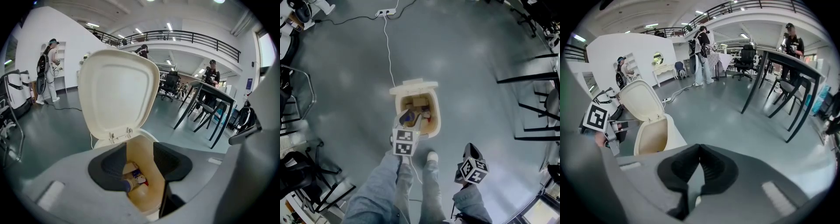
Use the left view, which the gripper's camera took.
Okay, pixel column 134, row 147 versus pixel column 158, row 127: which one's closer to the camera?
[a] pixel column 134, row 147
[b] pixel column 158, row 127
-> a
Say the depth of pixel column 186, row 115.
[a] 520.9 cm
[b] 147.4 cm
[c] 979.2 cm
[d] 277.1 cm
-> b
which of pixel column 173, row 138 and pixel column 140, row 161 does the camera see from farther away
[a] pixel column 173, row 138
[b] pixel column 140, row 161
-> a
How far is it from pixel column 186, row 115 over to pixel column 173, row 138?
[a] 234.1 cm
[b] 48.8 cm
[c] 106.9 cm
[d] 512.5 cm
-> c
Give the depth of pixel column 195, row 135 relative to the camera.
[a] 19.6 cm
[b] 40.6 cm
[c] 84.2 cm
-> c
Quick check: how far is pixel column 158, row 127 from pixel column 140, row 161?
[a] 30.9 cm
[b] 64.7 cm
-> b
